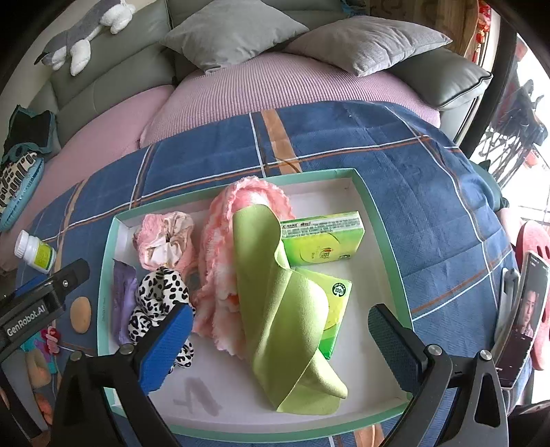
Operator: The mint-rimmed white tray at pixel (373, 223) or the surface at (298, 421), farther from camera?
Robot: mint-rimmed white tray at pixel (373, 223)
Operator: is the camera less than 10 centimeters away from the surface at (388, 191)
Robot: no
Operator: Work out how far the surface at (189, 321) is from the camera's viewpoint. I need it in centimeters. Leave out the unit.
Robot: 10.1
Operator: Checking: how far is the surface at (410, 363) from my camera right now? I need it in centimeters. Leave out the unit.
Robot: 6.0
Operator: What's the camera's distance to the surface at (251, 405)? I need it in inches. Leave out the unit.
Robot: 5.4
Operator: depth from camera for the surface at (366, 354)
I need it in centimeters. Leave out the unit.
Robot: 14.8
